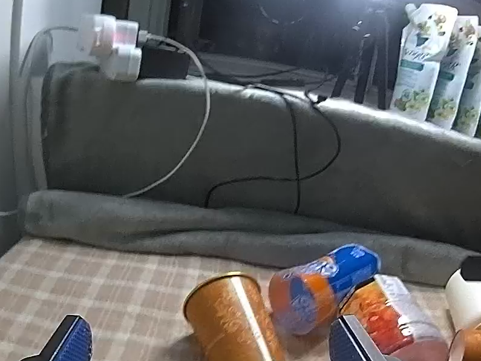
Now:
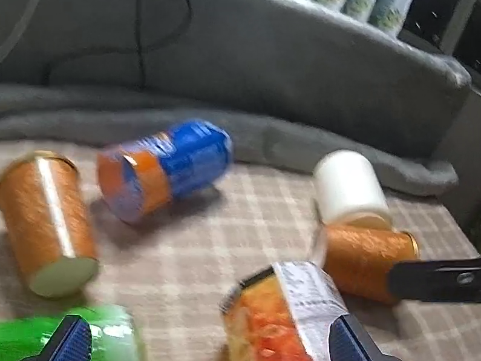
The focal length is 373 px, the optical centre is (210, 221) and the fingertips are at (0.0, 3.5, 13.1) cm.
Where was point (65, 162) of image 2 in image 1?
[253, 281]
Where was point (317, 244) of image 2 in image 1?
[453, 347]
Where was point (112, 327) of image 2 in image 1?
out of view
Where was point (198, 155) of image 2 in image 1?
[357, 275]
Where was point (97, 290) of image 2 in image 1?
out of view
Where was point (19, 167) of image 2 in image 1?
[211, 283]
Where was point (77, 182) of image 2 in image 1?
[261, 299]
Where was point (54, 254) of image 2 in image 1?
out of view
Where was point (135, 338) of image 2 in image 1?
out of view
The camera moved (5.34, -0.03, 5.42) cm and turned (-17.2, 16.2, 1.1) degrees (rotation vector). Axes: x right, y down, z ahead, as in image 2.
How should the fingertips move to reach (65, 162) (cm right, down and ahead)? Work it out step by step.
Match in image 1: (253, 281)
Lens distortion: too large to triangulate
Depth ≈ 26.1 cm
Right of the camera ≈ -10.8 cm
Down from the camera ≈ -4.4 cm
From the fingertips = (right, down, depth) − fingertips = (-10.8, -4.4, 26.1) − (0.0, 3.5, 13.1) = (-10.8, -7.9, 13.0) cm
Would the fingertips close on that exact spot? no
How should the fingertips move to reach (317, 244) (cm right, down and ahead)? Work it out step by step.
Match in image 1: (453, 347)
Lens distortion: too large to triangulate
Depth ≈ 33.4 cm
Right of the camera ≈ 9.9 cm
Down from the camera ≈ 2.1 cm
From the fingertips = (right, down, depth) − fingertips = (9.9, 2.1, 33.4) − (0.0, 3.5, 13.1) = (9.9, -1.4, 20.3) cm
Would the fingertips close on that exact spot? no
